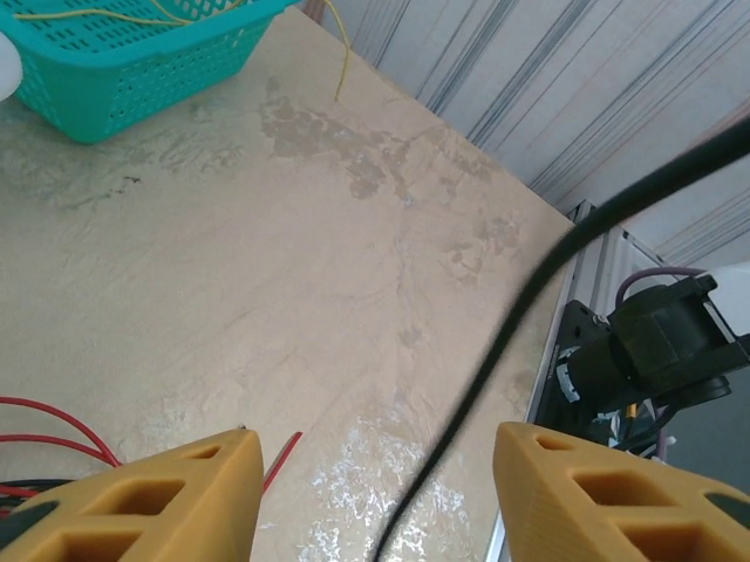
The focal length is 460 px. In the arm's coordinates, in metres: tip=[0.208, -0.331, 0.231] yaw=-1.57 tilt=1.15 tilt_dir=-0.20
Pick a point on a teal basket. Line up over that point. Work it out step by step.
Teal basket: pixel (100, 73)
Going straight down, the gripper lands at: (212, 551)
Error right in the picture: about -0.129 m
Error up in the picture: about 0.224 m
Picture right, in the arm's axes = (cos(yaw), sin(yaw)) = (cos(-1.57), sin(-1.57)) = (0.001, -1.000)
Picture up, in the arm's axes = (-sin(yaw), cos(yaw)) = (1.000, 0.001)
Move = error right * picture right + error up * picture up = -0.129 * (0.001, -1.000) + 0.224 * (1.000, 0.001) = (0.224, 0.129) m
Target = tip + move = (0.208, -0.331) + (0.224, 0.129) = (0.432, -0.202) m
Length of the move = sqrt(0.224^2 + 0.129^2) = 0.258 m
Lined up before the move (within 0.02 m)? 0.258 >= 0.02, so no
